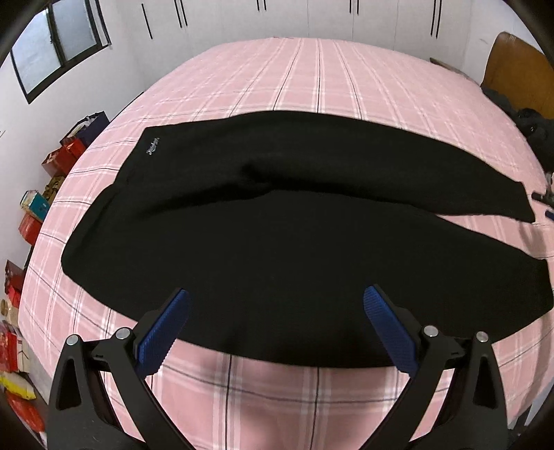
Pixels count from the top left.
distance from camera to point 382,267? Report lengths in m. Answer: 0.170 metres
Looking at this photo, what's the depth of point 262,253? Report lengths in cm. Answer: 18.0 centimetres
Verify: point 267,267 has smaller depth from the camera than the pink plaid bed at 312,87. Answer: Yes
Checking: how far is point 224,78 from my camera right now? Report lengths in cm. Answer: 44.9 centimetres
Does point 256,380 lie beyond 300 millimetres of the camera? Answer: No
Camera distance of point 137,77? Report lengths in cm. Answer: 165.4 centimetres
